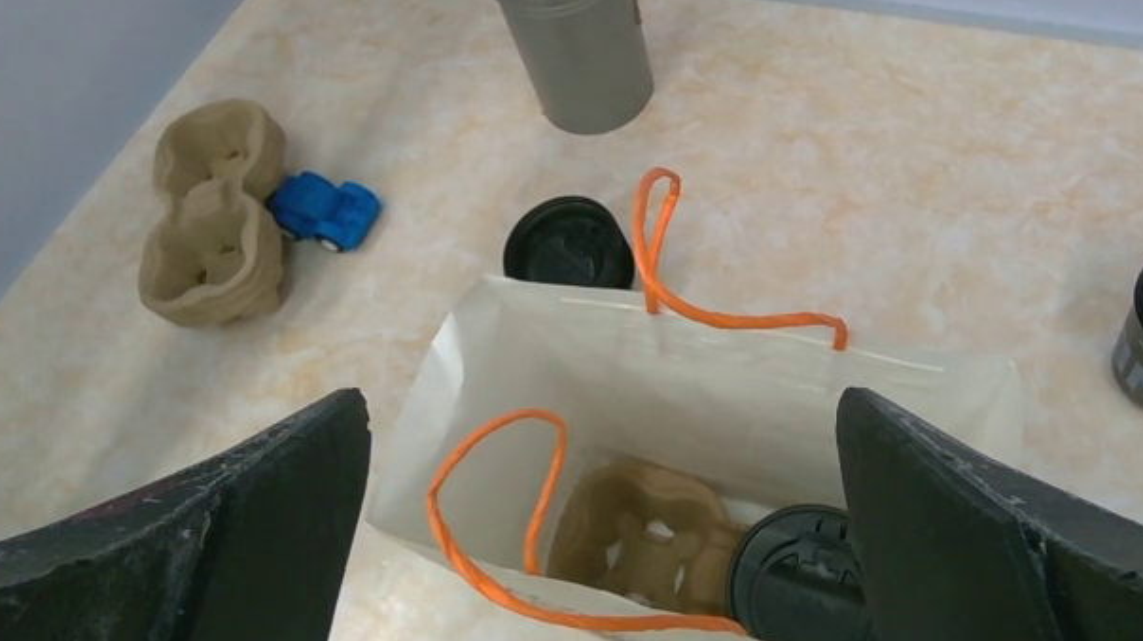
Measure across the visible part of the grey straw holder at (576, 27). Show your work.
True size ≈ 10.0 cm
Edges: (526, 67), (640, 28)
Size in pixels = √((640 - 526)² + (67 - 28)²) = 120 px
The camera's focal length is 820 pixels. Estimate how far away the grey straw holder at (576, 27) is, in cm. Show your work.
Depth = focal length · true size / size in pixels = 820 · 10.0 / 120 = 68.3 cm
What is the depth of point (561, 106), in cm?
71.3
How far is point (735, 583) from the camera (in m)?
0.41
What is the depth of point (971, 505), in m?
0.09
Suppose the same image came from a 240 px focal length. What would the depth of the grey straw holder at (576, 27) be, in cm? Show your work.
Depth = focal length · true size / size in pixels = 240 · 10.0 / 120 = 20.0 cm
